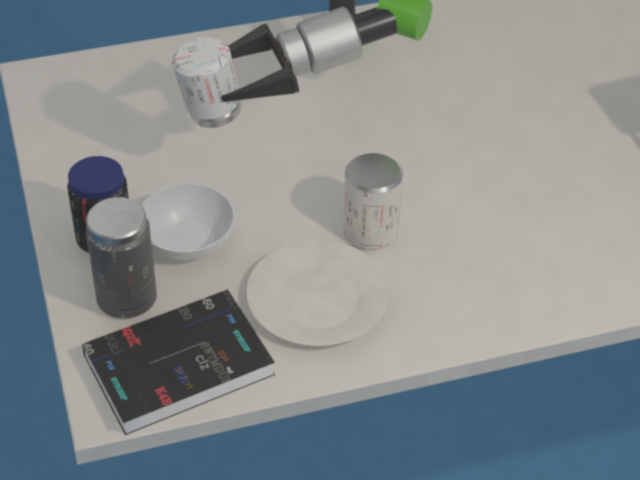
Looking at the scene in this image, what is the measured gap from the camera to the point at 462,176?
1.838m

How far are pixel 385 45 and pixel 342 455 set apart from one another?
2.777ft

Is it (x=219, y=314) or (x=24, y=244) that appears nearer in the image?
(x=219, y=314)

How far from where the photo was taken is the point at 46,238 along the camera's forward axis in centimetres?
174.3

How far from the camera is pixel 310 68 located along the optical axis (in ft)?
5.543

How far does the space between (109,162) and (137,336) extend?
0.232m

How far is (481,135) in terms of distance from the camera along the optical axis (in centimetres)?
189.8

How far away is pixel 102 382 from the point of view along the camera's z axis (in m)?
1.549

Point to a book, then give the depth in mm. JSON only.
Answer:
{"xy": [177, 361], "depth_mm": 1572}

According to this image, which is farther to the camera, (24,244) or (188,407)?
(24,244)

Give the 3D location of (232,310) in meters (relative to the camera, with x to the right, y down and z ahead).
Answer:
(-0.107, 0.086, 1.629)

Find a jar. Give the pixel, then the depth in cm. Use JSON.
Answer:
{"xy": [121, 257], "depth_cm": 156.3}

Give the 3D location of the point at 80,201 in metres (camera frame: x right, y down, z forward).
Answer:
(-0.297, -0.048, 1.653)

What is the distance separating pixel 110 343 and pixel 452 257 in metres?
0.456

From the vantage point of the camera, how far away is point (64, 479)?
2.460m

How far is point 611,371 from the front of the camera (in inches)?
104.63

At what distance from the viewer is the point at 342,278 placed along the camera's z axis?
169.6 centimetres

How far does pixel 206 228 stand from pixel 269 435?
875mm
